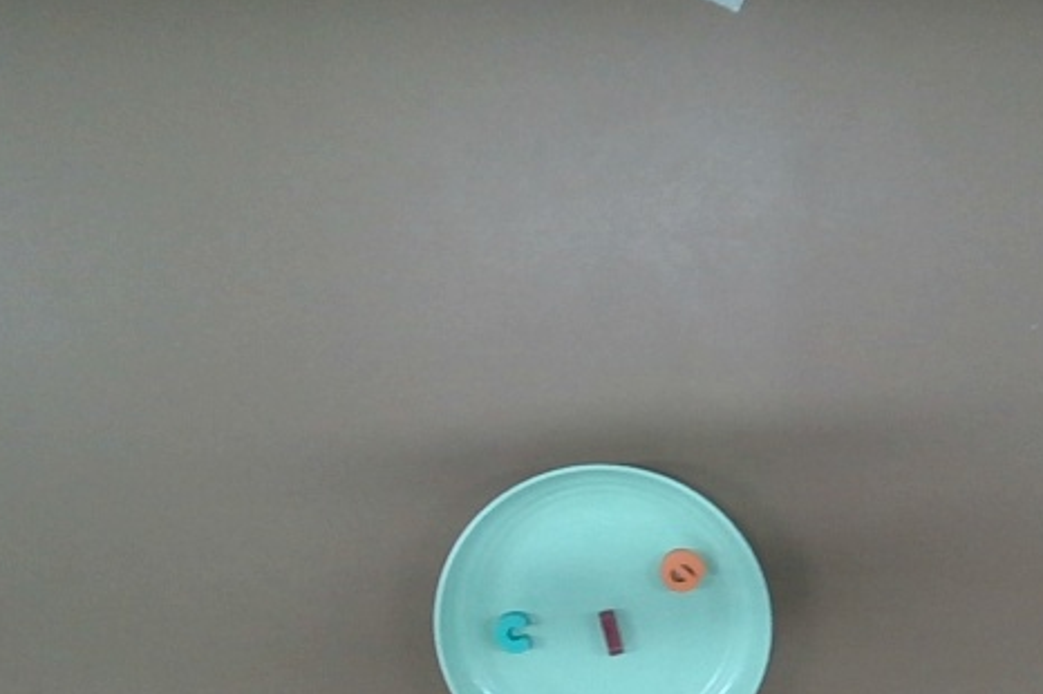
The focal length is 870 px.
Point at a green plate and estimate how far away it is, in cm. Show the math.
Pixel: (567, 547)
Endpoints: (435, 624), (771, 624)
Size in pixels = 771 − 435 = 336 px
Actual size ≈ 19.8 cm
Distance = focal length × actual size / size in pixels = 870 × 19.8 / 336 = 51.3 cm
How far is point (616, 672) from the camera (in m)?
0.53
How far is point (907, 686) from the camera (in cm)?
54.0
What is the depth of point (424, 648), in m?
0.54
